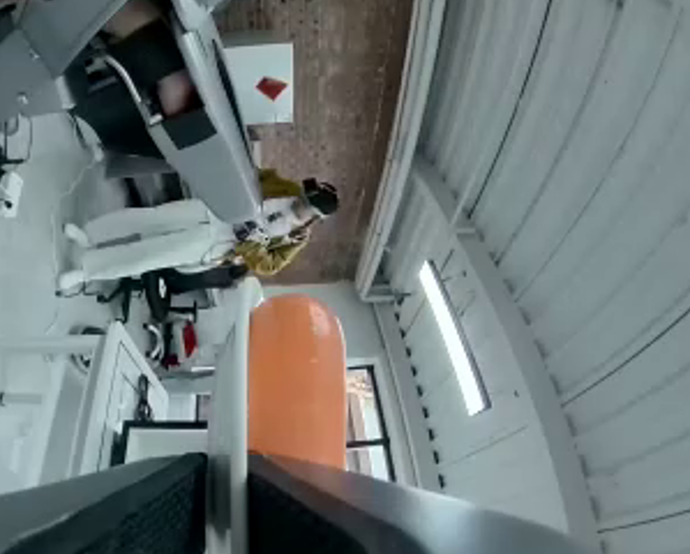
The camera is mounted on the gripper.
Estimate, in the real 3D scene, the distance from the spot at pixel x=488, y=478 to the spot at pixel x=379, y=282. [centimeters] 252.6cm
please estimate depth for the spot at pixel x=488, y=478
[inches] 101.0in
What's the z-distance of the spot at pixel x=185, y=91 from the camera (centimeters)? 13.1cm
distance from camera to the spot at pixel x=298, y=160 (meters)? 3.157m
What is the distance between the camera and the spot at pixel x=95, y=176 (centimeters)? 206.6cm
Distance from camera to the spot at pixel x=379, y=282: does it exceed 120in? yep
